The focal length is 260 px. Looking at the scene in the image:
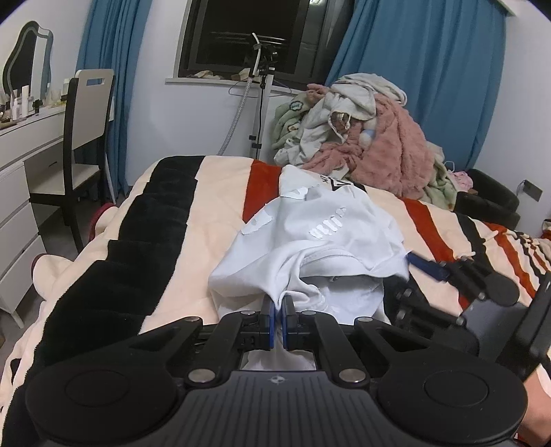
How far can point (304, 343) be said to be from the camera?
0.320ft

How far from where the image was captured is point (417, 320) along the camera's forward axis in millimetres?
202

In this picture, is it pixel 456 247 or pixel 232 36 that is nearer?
pixel 456 247

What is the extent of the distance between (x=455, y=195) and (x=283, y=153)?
38.47 inches

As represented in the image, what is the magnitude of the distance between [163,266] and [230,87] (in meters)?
1.511

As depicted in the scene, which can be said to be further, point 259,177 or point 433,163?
point 433,163

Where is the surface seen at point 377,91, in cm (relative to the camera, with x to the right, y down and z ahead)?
(51.2, -77.4, 111.0)

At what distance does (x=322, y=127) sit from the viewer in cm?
114.9

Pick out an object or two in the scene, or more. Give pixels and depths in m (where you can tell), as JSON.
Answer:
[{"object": "bed", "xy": [214, 192], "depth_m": 0.456}, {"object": "white shirt", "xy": [310, 220]}]

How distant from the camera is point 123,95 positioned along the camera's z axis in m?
1.266

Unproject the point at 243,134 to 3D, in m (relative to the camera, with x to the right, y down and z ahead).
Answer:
(-0.220, -0.640, 1.468)

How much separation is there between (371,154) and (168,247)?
1014 mm

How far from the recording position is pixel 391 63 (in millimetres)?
1280

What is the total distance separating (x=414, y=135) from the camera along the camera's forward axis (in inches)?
43.28

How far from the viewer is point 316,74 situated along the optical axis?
1.500 meters

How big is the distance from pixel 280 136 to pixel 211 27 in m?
0.973

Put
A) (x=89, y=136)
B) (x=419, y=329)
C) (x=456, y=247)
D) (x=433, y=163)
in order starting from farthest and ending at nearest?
(x=433, y=163) > (x=89, y=136) > (x=456, y=247) > (x=419, y=329)

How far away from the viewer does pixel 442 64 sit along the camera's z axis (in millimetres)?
1231
